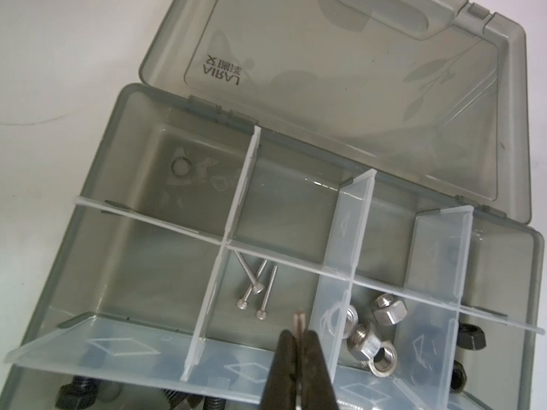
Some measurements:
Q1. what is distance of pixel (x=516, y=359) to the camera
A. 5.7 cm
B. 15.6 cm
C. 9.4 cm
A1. B

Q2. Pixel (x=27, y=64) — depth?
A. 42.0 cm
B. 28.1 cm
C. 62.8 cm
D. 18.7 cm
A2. D

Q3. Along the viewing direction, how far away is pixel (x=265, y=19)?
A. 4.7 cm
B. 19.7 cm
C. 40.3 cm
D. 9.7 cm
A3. B

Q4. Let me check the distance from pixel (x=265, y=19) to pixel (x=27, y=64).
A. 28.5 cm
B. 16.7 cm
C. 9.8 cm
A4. B

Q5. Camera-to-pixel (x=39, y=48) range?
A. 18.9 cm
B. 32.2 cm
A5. A

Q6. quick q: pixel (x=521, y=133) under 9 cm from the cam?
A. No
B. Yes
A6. A

